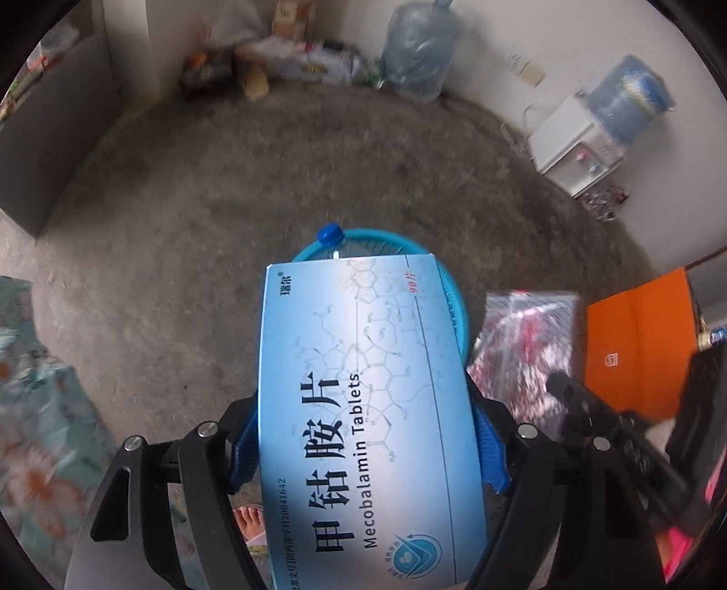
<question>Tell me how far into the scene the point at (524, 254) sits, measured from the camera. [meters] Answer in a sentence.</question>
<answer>In this image, the depth of the point at (524, 254) is roughly 0.726 m.</answer>
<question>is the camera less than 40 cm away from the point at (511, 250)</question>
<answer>Nope</answer>
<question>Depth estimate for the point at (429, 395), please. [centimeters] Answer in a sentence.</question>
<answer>The distance between the lens and the point at (429, 395) is 8.6 cm.</answer>
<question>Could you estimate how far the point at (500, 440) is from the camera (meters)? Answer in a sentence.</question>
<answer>The point at (500, 440) has a depth from the camera of 0.070 m.</answer>
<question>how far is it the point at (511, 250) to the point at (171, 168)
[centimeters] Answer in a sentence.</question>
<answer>As the crow flies, the point at (511, 250) to the point at (171, 168) is 96.1 cm.</answer>
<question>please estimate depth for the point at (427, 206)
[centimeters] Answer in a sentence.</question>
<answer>Looking through the camera, the point at (427, 206) is about 67.2 cm away.</answer>
